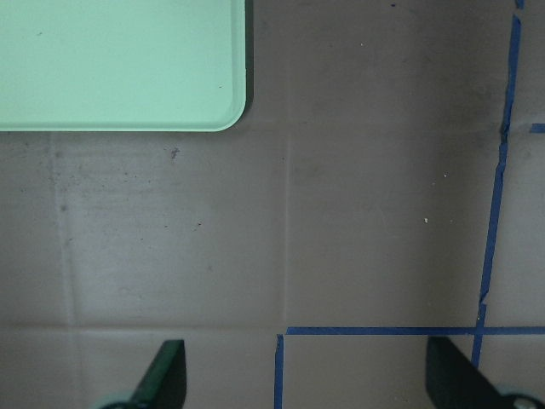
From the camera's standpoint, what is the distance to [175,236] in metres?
0.44

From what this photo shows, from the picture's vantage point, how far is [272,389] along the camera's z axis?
48.2cm

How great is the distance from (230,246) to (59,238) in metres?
0.19

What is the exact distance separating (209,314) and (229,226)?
0.360 ft

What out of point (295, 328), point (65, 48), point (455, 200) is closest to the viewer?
point (65, 48)

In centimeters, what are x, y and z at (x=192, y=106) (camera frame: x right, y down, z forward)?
(-8.4, -10.2, 40.9)

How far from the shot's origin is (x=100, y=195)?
0.43 meters

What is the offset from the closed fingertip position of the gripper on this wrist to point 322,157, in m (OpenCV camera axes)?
(0.040, -0.110, 0.263)

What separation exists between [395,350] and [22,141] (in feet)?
1.57

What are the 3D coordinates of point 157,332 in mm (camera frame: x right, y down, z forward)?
(-136, 149, 464)

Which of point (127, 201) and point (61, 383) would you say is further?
point (61, 383)

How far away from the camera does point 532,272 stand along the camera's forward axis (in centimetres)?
45.4

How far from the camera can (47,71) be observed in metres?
0.40

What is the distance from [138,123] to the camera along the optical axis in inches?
16.18

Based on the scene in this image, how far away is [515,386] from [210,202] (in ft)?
1.43

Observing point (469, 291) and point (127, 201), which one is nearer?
point (127, 201)

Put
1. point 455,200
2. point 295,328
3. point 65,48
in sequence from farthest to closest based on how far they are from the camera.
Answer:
point 295,328 > point 455,200 > point 65,48

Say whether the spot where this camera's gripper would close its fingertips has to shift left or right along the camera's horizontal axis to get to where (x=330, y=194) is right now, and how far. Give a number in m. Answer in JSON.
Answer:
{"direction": "right", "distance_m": 0.050}

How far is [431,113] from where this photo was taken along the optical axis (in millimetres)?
415

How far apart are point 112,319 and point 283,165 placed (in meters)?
0.27

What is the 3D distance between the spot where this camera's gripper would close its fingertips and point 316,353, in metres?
0.34

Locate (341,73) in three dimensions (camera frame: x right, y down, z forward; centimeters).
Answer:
(7.0, -13.6, 40.6)

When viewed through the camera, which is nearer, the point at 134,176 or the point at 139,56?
the point at 139,56

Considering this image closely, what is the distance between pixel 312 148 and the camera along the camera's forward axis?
42.1 centimetres

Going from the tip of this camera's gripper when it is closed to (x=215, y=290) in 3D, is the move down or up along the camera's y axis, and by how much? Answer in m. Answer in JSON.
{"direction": "down", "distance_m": 0.040}

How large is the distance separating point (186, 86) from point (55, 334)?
0.33 metres

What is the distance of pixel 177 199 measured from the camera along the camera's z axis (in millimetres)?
431
